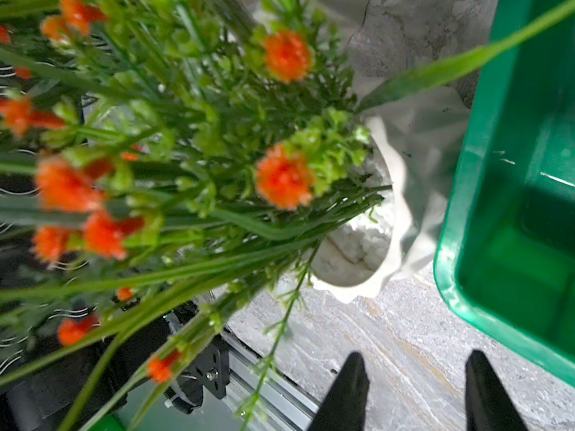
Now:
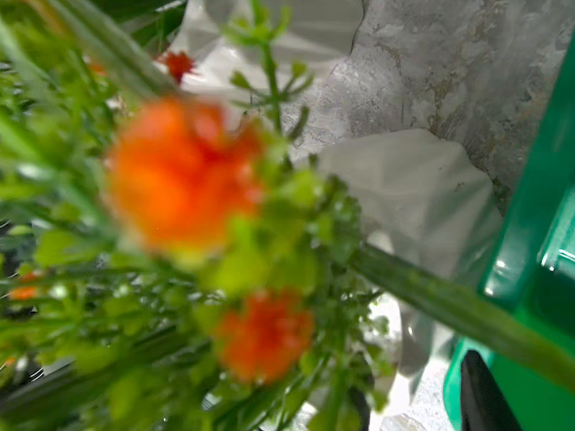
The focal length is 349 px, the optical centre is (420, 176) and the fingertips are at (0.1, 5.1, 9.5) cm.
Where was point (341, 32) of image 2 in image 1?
[355, 3]
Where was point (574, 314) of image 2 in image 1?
[555, 227]
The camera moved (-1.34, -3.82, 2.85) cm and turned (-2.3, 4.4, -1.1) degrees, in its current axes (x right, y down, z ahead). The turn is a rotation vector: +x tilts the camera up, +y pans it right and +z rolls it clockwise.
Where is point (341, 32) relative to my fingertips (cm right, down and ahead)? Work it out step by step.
Same point in image 1: (355, 3)
Lens distortion: small, but non-square pixels can throw off triangulation
Depth by eye ≈ 16.4 cm
Right of the camera ≈ -3.7 cm
Down from the camera ≈ -6.3 cm
From the fingertips = (right, down, depth) - fingertips = (-3.7, -6.3, 16.4) - (0.1, 5.1, 9.5) = (-3.8, -11.4, 6.9) cm
Between the fingers? no
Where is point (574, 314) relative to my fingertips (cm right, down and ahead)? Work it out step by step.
Same point in image 1: (555, 227)
Lens distortion: small
With the camera's turn undone = (555, 227) rotated by (2.3, -4.4, 1.1) degrees = (524, 214)
Disparity in y = 214 - 314 = -100 px
Pixels from centre = 214 - 176 = 38 px
Depth = (focal length · move down - pixels from centre · move ahead) / disparity = (349 · (-3.82) - 38 · 2.85) / (-100) = (-1333.18 - 108.3) / (-100) = -1441.48 / (-100) = 14.4 cm
Right of the camera ≈ 6.4 cm
Down from the camera ≈ 5.3 cm
From the fingertips = (right, down, depth) - fingertips = (6.4, 5.3, 14.4) - (0.1, 5.1, 9.5) = (6.3, 0.2, 4.9) cm
Between the fingers? no
